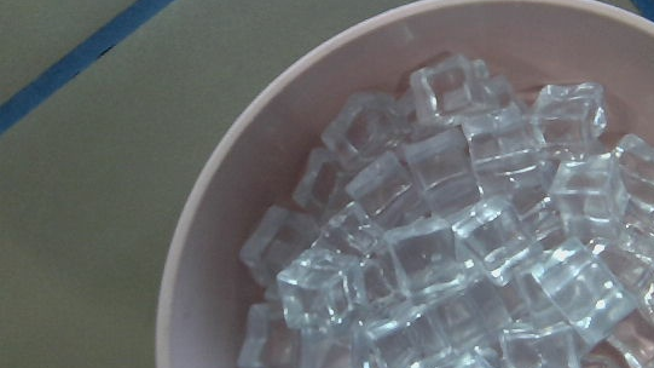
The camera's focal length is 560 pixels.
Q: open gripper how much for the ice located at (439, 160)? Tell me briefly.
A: For the ice located at (439, 160), the width is 20 millimetres.
